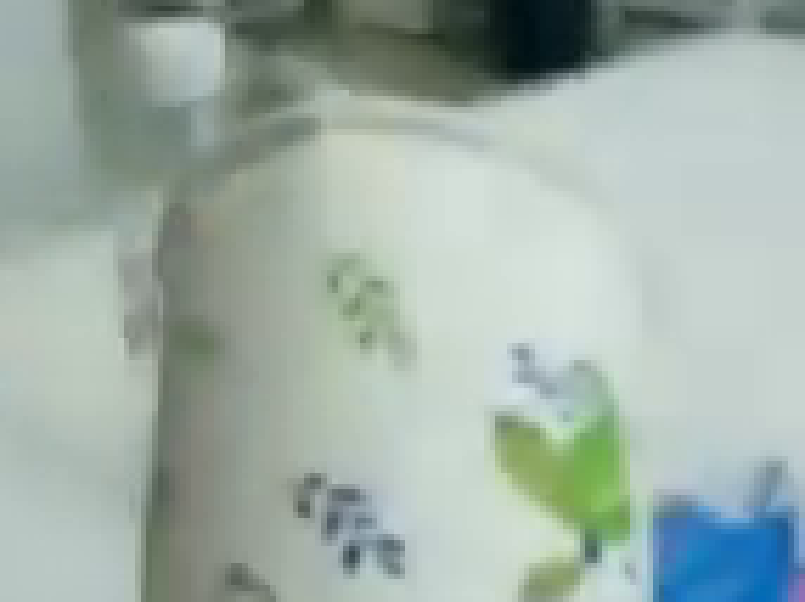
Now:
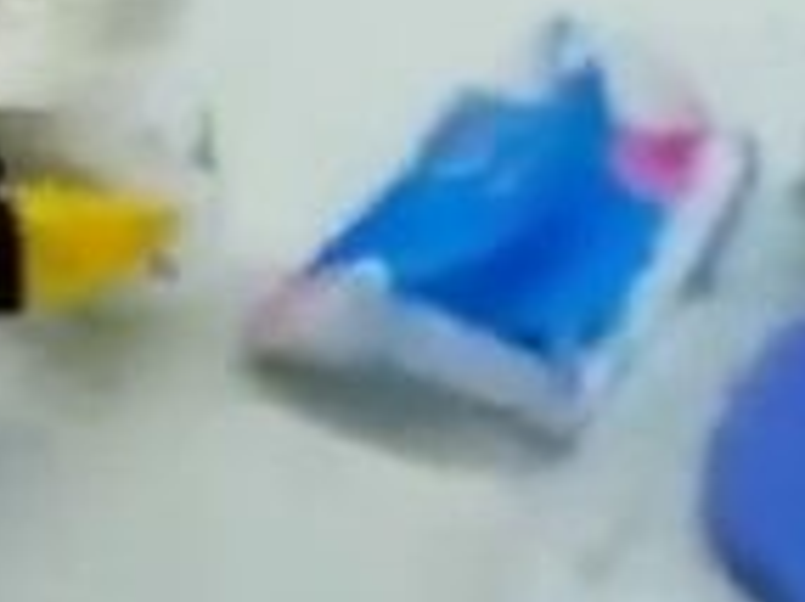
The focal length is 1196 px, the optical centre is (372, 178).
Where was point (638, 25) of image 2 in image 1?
out of view
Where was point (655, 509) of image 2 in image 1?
out of view
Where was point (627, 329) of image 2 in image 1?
out of view
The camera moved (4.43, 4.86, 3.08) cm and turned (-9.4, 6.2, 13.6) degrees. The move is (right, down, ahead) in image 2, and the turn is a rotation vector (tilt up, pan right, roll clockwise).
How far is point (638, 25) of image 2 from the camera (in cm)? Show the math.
Same point in image 1: out of view, so can't triangulate
Depth ≈ 43.6 cm
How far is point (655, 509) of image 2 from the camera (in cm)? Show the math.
Same point in image 1: out of view, so can't triangulate
Depth ≈ 22.7 cm
